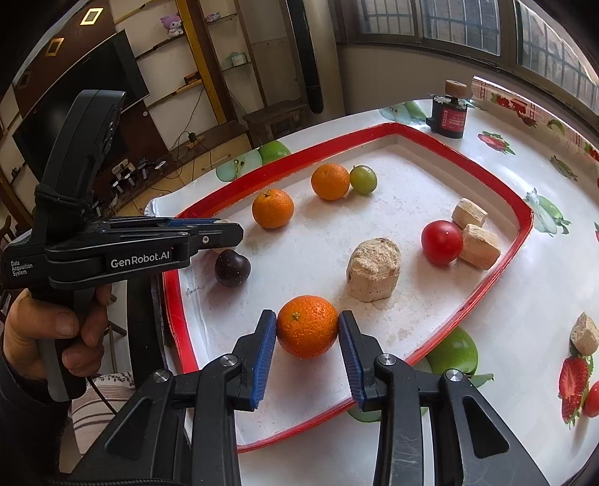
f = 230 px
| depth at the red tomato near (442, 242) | 13.7 cm |
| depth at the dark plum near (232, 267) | 15.7 cm |
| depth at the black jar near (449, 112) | 23.9 cm |
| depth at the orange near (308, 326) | 11.3 cm |
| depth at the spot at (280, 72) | 145.0 cm |
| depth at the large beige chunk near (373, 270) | 13.0 cm |
